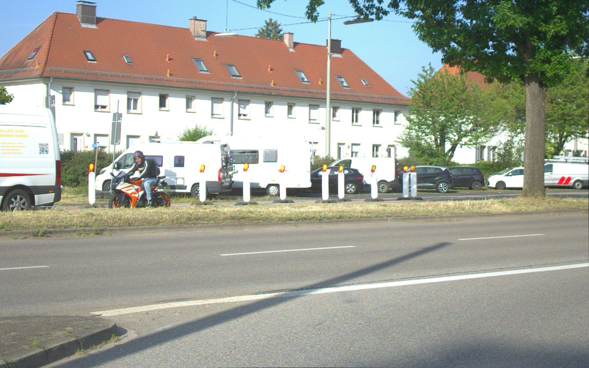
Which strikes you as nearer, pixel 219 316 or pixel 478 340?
pixel 478 340

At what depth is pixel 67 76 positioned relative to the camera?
6492 centimetres

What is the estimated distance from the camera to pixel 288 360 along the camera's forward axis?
8.24 m

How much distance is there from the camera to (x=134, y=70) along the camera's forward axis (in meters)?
69.8

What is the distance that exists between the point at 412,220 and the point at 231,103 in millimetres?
51305

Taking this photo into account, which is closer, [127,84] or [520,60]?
[520,60]

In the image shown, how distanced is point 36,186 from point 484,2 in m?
14.0

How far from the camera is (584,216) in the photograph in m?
29.5

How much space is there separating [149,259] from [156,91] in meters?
55.9

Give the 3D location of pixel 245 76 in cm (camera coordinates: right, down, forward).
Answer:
(-345, -753, 7689)

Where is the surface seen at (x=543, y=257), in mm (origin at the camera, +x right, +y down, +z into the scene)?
(4231, 1289, 17726)

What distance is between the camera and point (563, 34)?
29202mm

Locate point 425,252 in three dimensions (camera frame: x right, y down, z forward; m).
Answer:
(2.27, 1.23, 18.05)

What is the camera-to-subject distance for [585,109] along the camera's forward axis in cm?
7430

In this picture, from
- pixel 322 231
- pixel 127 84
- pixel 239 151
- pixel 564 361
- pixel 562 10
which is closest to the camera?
pixel 564 361

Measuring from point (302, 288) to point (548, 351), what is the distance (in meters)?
4.20

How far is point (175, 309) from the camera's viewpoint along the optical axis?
413 inches

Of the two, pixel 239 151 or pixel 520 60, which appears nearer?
pixel 520 60

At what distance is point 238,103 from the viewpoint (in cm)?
7532

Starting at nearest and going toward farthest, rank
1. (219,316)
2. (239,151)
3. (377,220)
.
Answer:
(219,316)
(377,220)
(239,151)

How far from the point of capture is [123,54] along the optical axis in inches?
2778

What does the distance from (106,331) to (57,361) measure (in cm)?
111

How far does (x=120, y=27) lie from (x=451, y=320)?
6466 cm
